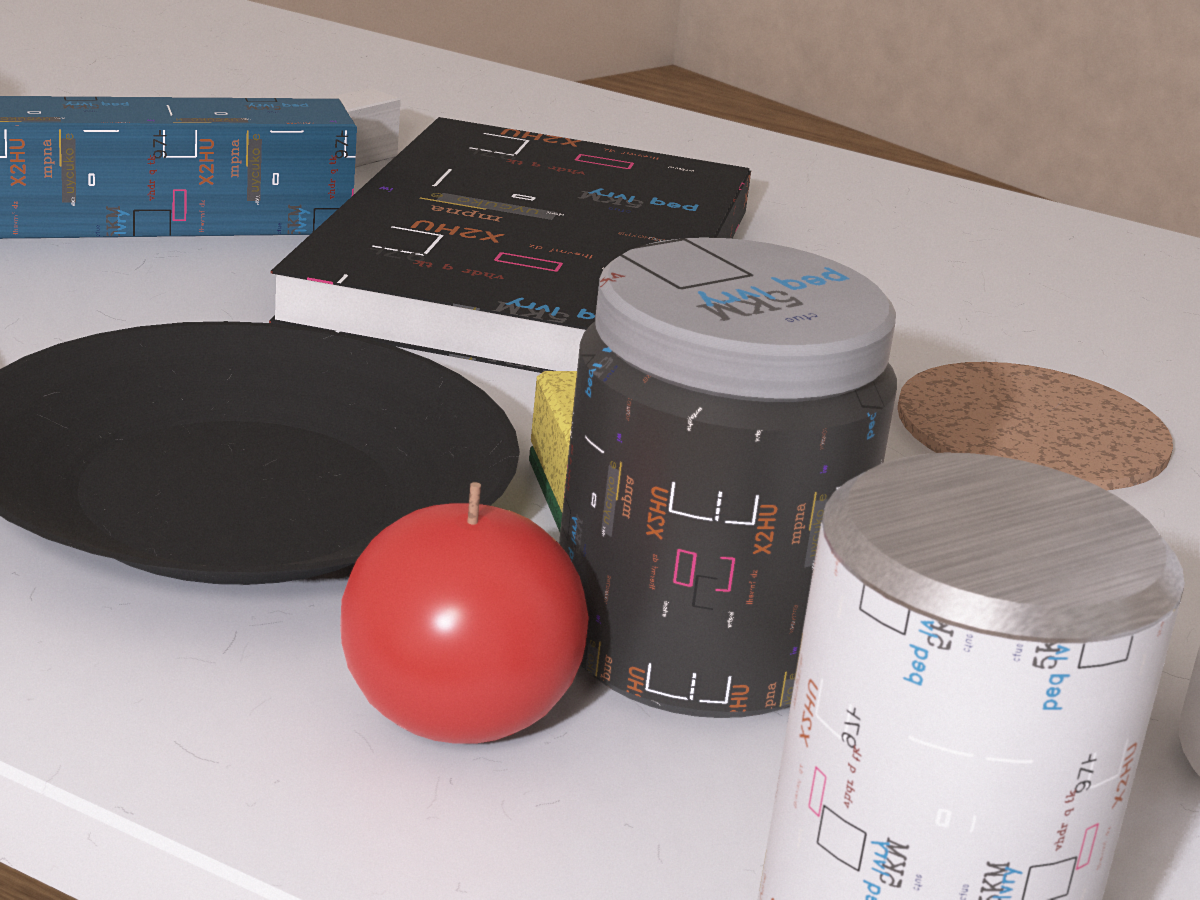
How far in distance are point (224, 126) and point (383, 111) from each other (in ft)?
0.41

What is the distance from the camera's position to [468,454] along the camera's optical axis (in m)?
0.61

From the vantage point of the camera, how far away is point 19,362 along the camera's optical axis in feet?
2.02

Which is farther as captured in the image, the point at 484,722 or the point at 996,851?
the point at 484,722

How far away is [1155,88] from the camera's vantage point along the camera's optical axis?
142.74 inches

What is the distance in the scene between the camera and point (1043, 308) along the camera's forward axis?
2.669 ft

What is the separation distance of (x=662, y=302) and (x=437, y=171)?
1.173 ft

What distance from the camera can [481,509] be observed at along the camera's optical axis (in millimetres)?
492

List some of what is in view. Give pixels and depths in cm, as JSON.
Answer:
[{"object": "coaster", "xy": [1036, 421], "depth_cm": 70.1}, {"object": "plate", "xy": [239, 447], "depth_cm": 62.2}]

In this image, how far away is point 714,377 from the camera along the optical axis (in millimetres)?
476

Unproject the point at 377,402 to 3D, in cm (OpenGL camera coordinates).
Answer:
(-7.1, 1.5, -64.2)

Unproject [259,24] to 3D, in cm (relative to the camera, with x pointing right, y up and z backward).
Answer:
(-18.4, 23.0, -108.2)

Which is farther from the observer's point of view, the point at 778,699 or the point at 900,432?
the point at 900,432

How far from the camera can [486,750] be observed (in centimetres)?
49.7

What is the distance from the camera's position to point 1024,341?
77.9 cm

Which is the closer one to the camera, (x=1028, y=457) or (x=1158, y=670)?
(x=1158, y=670)

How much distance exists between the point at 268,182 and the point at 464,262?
0.10 meters

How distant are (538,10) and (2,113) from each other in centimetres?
342.2
